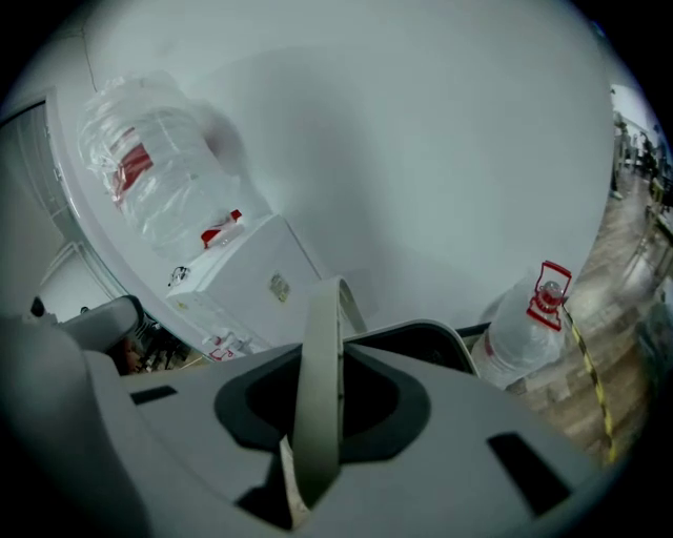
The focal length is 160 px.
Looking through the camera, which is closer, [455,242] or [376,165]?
[376,165]

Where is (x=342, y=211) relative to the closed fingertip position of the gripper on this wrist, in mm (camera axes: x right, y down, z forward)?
(27, -182, 247)

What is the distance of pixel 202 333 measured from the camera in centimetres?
36.0

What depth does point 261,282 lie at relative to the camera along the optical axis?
0.306 meters

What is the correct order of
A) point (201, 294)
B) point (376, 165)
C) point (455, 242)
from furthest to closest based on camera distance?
1. point (455, 242)
2. point (376, 165)
3. point (201, 294)

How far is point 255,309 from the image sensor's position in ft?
0.920

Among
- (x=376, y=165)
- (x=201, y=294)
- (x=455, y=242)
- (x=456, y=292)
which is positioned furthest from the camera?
(x=456, y=292)

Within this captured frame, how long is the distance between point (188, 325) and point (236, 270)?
0.326 m

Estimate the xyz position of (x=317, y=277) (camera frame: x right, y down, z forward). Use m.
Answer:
(-0.054, 0.034, 0.517)

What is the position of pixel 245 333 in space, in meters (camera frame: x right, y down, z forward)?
(-0.174, 0.131, 0.279)

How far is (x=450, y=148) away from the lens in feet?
0.720

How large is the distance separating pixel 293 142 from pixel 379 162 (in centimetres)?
17.6

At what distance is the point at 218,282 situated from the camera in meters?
0.220

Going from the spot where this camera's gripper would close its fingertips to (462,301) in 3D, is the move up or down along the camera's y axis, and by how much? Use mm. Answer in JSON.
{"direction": "down", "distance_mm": 66}

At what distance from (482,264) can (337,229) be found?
0.429m

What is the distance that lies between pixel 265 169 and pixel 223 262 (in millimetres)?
229

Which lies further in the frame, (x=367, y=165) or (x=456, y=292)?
(x=456, y=292)

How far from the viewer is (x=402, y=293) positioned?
49.4 centimetres

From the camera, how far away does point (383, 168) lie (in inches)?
10.90

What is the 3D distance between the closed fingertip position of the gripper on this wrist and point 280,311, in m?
0.266

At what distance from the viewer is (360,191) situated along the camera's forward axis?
1.039ft

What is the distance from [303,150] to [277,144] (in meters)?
0.061

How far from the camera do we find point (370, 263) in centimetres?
43.7

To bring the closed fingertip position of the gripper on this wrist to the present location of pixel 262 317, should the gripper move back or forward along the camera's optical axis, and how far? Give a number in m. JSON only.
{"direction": "forward", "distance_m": 0.188}

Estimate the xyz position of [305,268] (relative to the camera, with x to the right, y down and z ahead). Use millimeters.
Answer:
(-83, 3, 465)

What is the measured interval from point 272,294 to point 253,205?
0.241 metres
